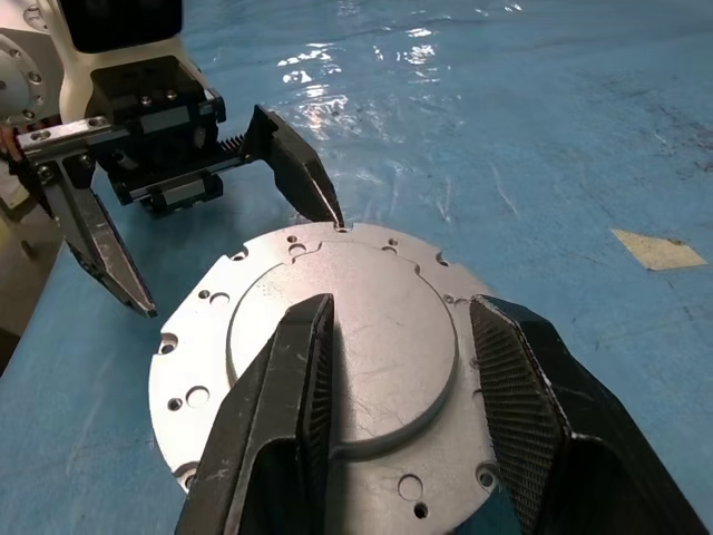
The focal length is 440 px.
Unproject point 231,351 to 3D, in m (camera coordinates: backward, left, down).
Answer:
(-0.097, 0.027, 0.018)

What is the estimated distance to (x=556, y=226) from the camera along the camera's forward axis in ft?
0.651

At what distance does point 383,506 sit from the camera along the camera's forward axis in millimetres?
76

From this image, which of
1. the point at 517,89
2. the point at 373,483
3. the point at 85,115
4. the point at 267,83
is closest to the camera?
the point at 373,483

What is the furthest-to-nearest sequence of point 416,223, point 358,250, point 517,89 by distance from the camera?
point 517,89, point 416,223, point 358,250

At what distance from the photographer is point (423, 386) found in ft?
0.290

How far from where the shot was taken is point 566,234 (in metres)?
0.194

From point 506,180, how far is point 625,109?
107mm

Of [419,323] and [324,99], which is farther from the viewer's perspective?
[324,99]

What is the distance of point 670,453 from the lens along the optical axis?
13.0 centimetres

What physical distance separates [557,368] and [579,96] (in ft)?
0.896

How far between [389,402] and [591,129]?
237 millimetres

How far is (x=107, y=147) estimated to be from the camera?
0.528ft

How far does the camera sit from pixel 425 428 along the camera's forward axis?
8.6 cm

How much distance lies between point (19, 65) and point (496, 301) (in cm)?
25.1

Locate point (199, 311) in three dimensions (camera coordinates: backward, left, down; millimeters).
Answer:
(-108, 37, 10)

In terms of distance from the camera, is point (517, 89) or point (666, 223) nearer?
point (666, 223)

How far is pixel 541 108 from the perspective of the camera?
274 millimetres

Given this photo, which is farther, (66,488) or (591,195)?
(591,195)

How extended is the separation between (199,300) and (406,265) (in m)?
0.053

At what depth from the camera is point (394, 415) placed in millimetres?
84

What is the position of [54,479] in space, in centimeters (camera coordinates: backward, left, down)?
(-14.1, 9.7, 6.8)

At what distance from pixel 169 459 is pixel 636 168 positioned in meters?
0.244
